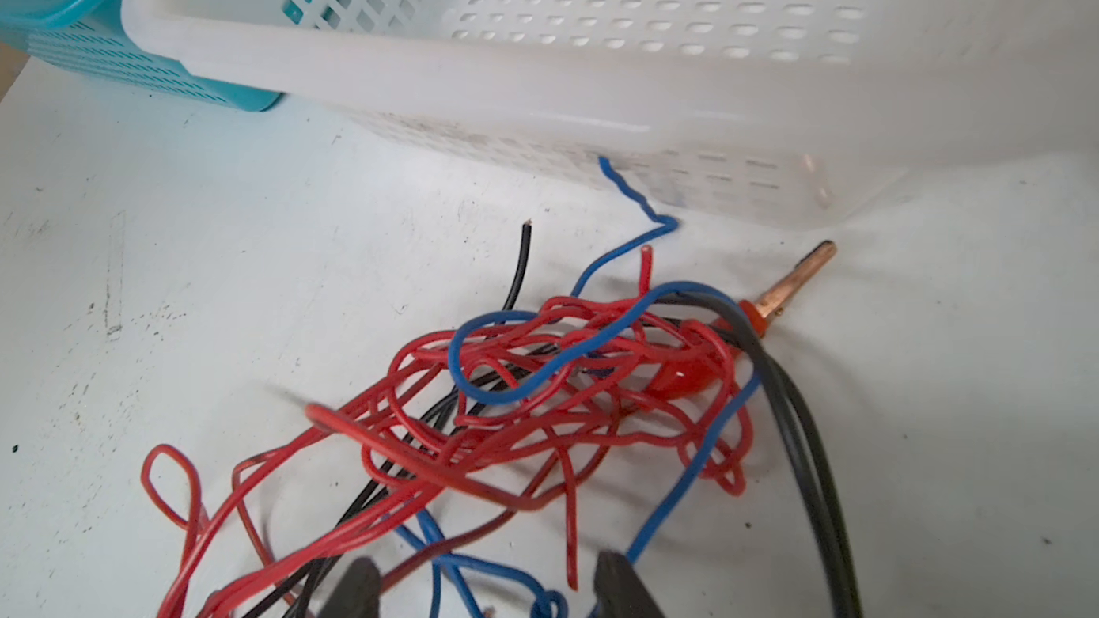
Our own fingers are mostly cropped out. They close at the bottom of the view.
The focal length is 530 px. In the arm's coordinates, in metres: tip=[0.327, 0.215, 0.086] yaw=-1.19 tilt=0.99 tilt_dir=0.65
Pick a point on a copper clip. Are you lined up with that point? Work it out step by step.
Copper clip: at (793, 282)
Going straight down, the gripper lands at: (574, 579)
Gap right in the picture ≈ 0.074 m
Gap up in the picture ≈ 0.071 m
Picture right, in the arm's axes = (cos(yaw), sin(yaw)) = (cos(-1.19), sin(-1.19)) = (0.372, -0.928)
Picture up, in the arm's axes = (-sin(yaw), cos(yaw)) = (0.928, 0.372)
Move = gap right × picture right + gap up × picture up = 0.074 × (0.372, -0.928) + 0.071 × (0.928, 0.372) = (0.093, -0.042) m
New position = tip + move = (0.327, 0.215) + (0.093, -0.042) = (0.420, 0.173) m
Distance to move = √(0.093² + (-0.042)²) = 0.102 m
Lined up (within 0.02 m)? 0.102 ≥ 0.02, so no
